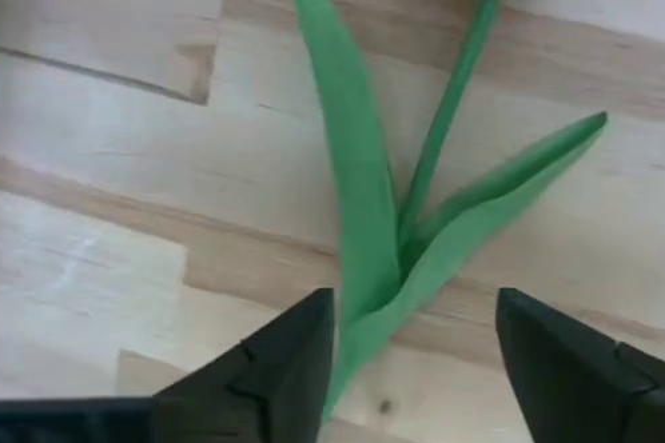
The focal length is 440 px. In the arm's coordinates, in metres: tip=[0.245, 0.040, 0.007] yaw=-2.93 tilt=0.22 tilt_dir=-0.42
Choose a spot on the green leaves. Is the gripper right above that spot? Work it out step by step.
Green leaves: pixel (387, 228)
Spot straight below the gripper: (432, 284)
Gap right in the picture ≈ -0.013 m
Gap up in the picture ≈ 0.016 m
Picture right, in the arm's axes = (cos(yaw), sin(yaw)) = (cos(-2.93), sin(-2.93)) = (-0.978, -0.210)
Picture up, in the arm's axes = (-sin(yaw), cos(yaw)) = (0.210, -0.978)
Move = gap right × picture right + gap up × picture up = -0.013 × (-0.978, -0.210) + 0.016 × (0.210, -0.978) = (0.016, -0.013) m
New position = tip + move = (0.245, 0.040) + (0.016, -0.013) = (0.261, 0.027) m
Distance to move = √(0.016² + (-0.013)²) = 0.021 m
Lined up (within 0.02 m)? 0.021 ≥ 0.02, so no
